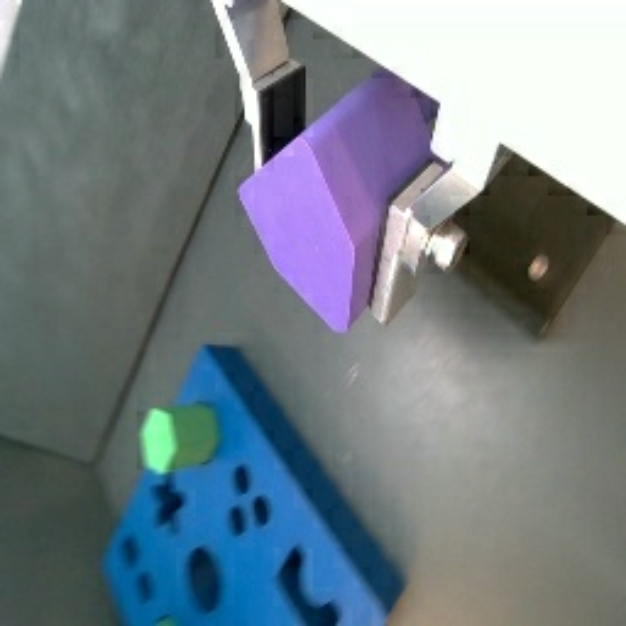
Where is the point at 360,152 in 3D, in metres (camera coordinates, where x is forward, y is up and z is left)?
(0.115, 0.037, -0.017)

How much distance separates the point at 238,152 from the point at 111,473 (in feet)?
1.15

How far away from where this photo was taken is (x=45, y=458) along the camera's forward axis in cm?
48.6

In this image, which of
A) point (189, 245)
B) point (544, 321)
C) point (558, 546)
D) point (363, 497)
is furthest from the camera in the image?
point (189, 245)

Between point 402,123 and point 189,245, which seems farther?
point 189,245

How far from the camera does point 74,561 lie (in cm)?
43.0

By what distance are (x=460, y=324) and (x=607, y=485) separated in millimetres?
118

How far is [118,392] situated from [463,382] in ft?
1.35

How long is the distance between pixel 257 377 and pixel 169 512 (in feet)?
0.46

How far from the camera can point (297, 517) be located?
0.979 ft

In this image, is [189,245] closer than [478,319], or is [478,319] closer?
[478,319]

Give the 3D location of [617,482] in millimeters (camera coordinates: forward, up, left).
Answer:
(241, -80, -198)

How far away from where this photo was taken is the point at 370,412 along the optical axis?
32.6 centimetres

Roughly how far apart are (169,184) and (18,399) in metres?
0.28

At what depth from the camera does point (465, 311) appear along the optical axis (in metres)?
0.29

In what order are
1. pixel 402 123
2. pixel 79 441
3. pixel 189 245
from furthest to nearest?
pixel 79 441 > pixel 189 245 > pixel 402 123

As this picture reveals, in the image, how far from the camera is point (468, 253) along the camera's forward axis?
288 mm

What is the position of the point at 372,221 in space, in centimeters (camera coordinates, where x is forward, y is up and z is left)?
(11.5, 2.1, -2.0)

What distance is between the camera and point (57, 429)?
48.5 cm

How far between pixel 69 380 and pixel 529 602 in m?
0.50

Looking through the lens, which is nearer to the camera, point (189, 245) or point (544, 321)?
point (544, 321)

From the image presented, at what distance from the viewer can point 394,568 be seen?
0.30 metres

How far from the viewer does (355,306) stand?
0.14m
